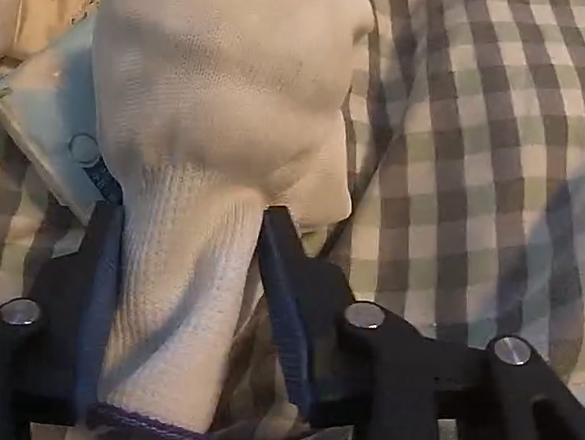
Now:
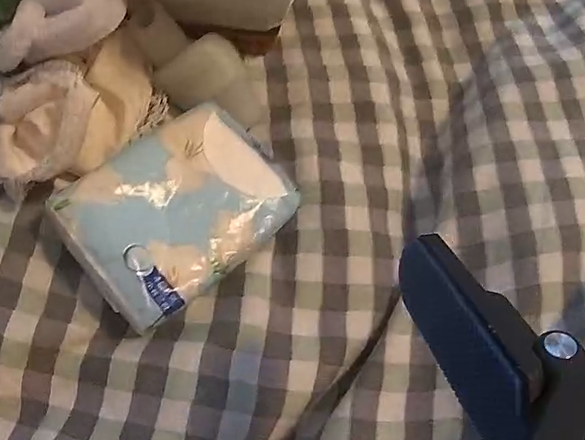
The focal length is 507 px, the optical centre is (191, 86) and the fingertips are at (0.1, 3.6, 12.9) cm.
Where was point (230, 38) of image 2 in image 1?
out of view
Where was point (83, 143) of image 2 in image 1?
[22, 24]
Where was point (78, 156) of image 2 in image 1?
[16, 38]
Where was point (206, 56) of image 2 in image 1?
out of view
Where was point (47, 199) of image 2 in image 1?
out of view
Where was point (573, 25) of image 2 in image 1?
out of view
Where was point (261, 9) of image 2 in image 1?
out of view
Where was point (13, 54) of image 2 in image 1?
out of view
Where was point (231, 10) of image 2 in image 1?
out of view
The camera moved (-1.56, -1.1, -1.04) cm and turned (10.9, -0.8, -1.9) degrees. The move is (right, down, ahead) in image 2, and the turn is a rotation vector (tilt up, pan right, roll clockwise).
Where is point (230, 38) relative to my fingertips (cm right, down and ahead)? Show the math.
In image 1: out of view, so can't triangulate
Depth by eye ≈ 22.1 cm
Right of the camera = (x − centre x) × depth / focal length = (230 − 191) × 22.1 / 507 = 1.7 cm
Down from the camera = (y − centre y) × depth / focal length = (38 − 86) × 22.1 / 507 = -2.1 cm
From the fingertips = (right, down, depth) − fingertips = (1.7, -2.1, 22.1) − (0.1, 3.6, 12.9) = (1.6, -5.7, 9.2) cm
If I closed now, would that point be between the fingertips? no
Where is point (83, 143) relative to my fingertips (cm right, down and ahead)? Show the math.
In image 1: (22, 24)
Lens distortion: too large to triangulate
Depth by eye ≈ 16.3 cm
Right of the camera = (x − centre x) × depth / focal length = (83 − 191) × 16.3 / 507 = -3.5 cm
Down from the camera = (y − centre y) × depth / focal length = (143 − 86) × 16.3 / 507 = 1.8 cm
From the fingertips = (right, down, depth) − fingertips = (-3.5, 1.8, 16.3) − (0.1, 3.6, 12.9) = (-3.6, -1.8, 3.4) cm
If I closed now, would that point be between the fingertips? no
